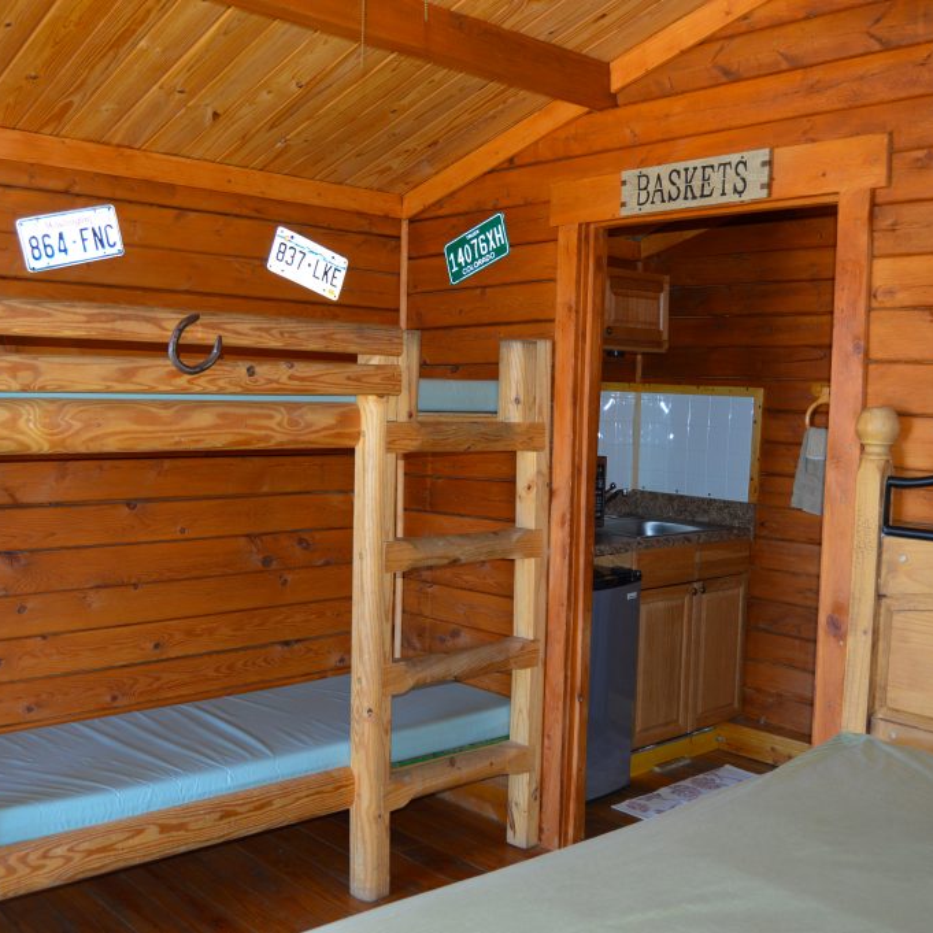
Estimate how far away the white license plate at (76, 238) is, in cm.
352.3
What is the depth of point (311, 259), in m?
4.109
